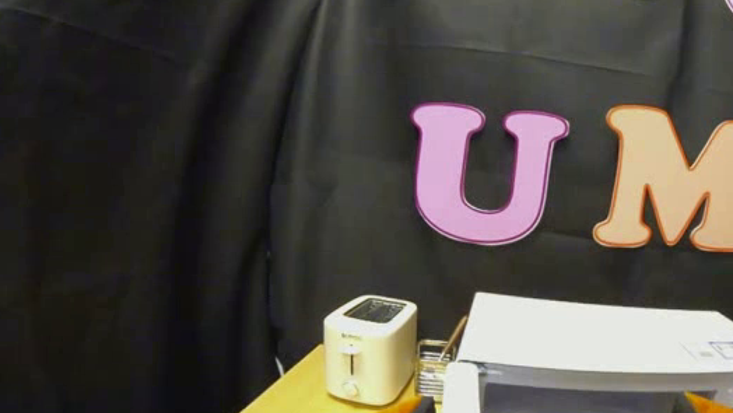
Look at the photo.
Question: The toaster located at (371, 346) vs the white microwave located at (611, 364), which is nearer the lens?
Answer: the white microwave

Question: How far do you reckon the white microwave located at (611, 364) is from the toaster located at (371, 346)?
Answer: 39.9 cm

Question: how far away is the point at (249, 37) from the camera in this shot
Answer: 89.9 cm

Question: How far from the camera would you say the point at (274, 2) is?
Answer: 92.2 cm

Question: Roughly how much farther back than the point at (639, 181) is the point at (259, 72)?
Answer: 18.3 cm

